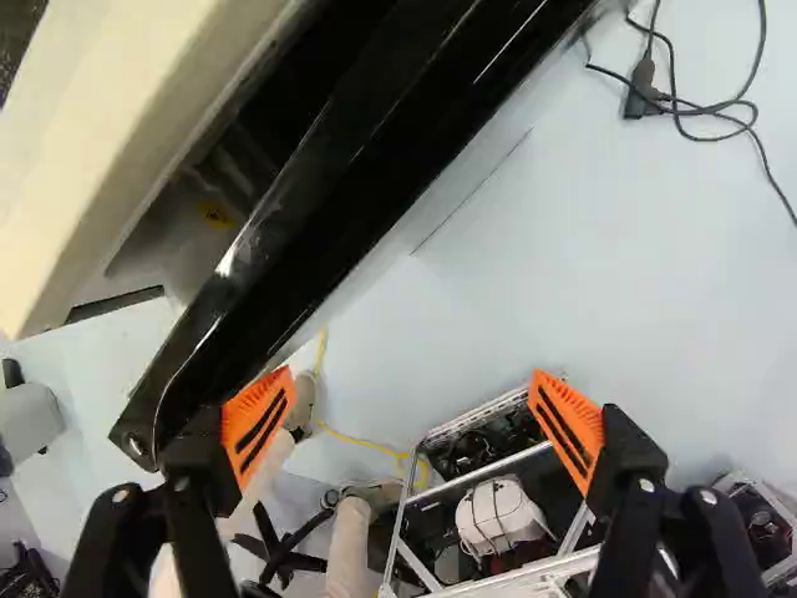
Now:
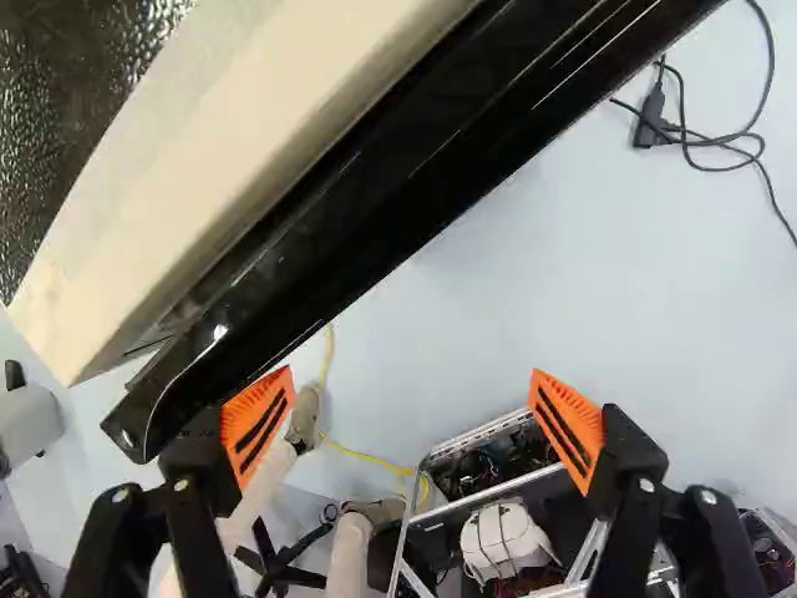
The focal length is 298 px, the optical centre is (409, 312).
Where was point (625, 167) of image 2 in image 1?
[617, 142]
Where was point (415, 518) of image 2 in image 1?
[411, 499]
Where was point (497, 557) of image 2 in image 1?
[492, 532]
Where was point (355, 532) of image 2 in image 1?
[355, 515]
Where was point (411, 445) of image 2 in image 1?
[409, 429]
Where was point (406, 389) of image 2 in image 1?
[401, 373]
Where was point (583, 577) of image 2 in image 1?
[575, 548]
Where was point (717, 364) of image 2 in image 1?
[712, 339]
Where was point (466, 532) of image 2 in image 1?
[461, 510]
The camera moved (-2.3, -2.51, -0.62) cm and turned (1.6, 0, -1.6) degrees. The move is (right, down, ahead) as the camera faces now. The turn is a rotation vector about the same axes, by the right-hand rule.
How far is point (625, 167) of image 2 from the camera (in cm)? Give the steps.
Same point in image 1: (617, 142)
Lens distortion: small
With the camera's turn undone = (617, 142) rotated by (-1.6, 0, 1.6) degrees = (618, 159)
Parallax in y = 159 − 167 = -8 px, too small to triangulate
Depth ≈ 75.7 cm
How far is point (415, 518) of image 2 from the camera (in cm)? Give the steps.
Same point in image 1: (411, 499)
Lens distortion: small
With the camera's turn undone = (411, 499) rotated by (-1.6, 0, 1.6) degrees = (406, 511)
Parallax in x = 406 − 415 = -9 px, too small to triangulate
Depth ≈ 77.8 cm
